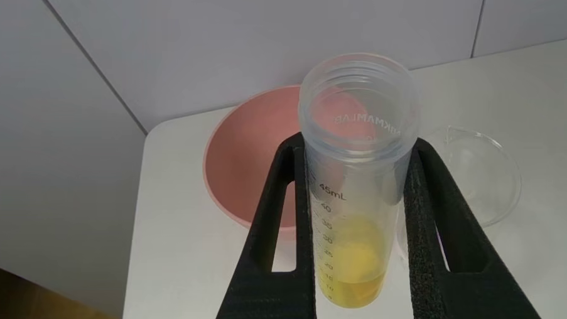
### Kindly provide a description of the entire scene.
Two black gripper fingers grasp a transparent, open-topped tube with some yellow liquid at its bottom. Behind it, a pink round dish and a clear, rounded vessel rest on a white surface. Pale grey panels with dark seams form the background.

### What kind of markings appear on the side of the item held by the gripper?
It bears a printed volume scale with numbers and the unit mL.

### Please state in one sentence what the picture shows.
A black gripper holds a clear graduated tube containing yellow liquid above a white surface, with a pink round dish and a clear round vessel behind it.

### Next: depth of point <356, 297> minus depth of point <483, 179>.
-0.225 m

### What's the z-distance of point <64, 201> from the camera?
0.621 m

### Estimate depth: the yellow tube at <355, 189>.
0.111 m

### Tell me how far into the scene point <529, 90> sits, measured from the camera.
0.423 m

